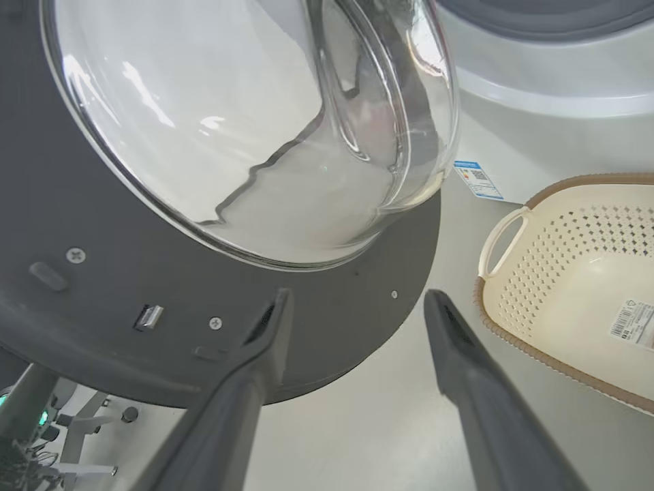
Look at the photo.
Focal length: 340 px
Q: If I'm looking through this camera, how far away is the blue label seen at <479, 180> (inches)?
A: 23.1 inches
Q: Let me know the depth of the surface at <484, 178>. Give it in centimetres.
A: 56.5 centimetres
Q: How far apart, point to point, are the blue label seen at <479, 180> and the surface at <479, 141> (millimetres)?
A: 121 millimetres
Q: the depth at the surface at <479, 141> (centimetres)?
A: 48.2 centimetres
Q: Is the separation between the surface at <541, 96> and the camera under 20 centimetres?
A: no
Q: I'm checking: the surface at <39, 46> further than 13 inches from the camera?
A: no
